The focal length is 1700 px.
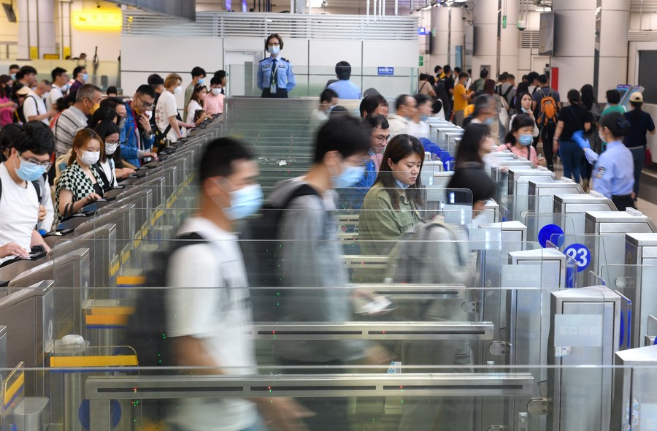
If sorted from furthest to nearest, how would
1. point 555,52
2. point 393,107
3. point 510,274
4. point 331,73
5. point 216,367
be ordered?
point 555,52 → point 331,73 → point 393,107 → point 510,274 → point 216,367

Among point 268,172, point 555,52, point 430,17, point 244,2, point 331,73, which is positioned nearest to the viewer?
point 268,172

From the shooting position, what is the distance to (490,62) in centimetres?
5200

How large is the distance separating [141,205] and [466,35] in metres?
48.2

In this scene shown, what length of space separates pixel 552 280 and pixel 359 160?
993mm

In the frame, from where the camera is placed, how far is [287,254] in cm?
574

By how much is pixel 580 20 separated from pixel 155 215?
22.6 m

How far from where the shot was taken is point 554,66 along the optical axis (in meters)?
31.6

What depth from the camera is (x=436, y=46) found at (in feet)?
236

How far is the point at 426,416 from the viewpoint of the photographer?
14.6ft

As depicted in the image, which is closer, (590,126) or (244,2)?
(590,126)

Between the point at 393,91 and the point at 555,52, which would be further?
the point at 555,52

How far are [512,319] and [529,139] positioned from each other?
8.70 metres

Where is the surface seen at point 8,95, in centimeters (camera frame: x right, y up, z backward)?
(-587, 220, -3120)

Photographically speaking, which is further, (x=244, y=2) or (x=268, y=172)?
(x=244, y=2)

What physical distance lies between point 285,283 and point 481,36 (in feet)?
154

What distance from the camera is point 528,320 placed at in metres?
5.80

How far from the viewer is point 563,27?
30.8 meters

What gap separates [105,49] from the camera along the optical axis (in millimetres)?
74492

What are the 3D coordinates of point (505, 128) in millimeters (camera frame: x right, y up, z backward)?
(2515, 1239, -24173)

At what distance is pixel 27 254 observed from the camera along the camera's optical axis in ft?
26.2

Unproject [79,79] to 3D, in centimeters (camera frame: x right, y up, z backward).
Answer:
(-443, 243, -3035)

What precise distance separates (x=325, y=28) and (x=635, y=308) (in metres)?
30.1
